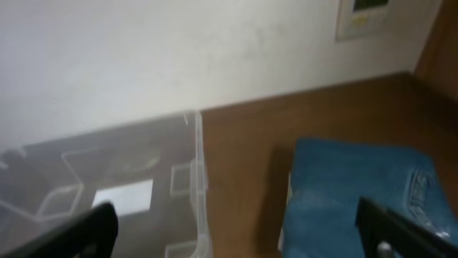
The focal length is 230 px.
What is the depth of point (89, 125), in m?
0.670
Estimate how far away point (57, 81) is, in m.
0.577
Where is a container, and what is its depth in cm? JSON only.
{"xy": [131, 165], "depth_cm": 49.4}
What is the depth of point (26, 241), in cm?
42.0
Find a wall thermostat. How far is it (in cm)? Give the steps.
Location: (363, 13)
Edges: (338, 20), (386, 20)
Size in the image = 386 - 338 = 48 px
Physical size ≈ 11.7 cm
Distance = focal length * physical size / size in the image = 230 * 11.7 / 48 = 56.1 cm
